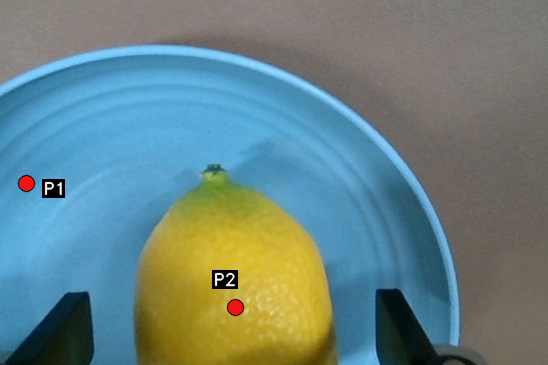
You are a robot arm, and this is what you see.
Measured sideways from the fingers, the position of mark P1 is 6.9 cm to the left.
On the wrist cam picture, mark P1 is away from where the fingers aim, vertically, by 3.9 cm up.
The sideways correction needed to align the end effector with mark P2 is 0.3 cm to the right.
